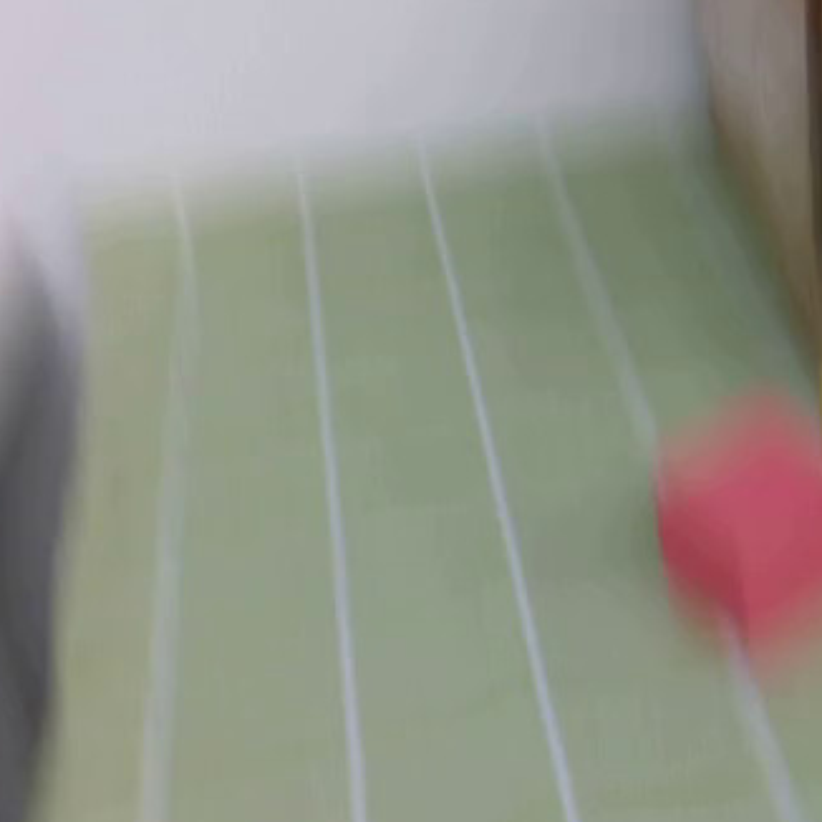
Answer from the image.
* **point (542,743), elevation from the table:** 0 inches
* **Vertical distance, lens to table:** 11 inches
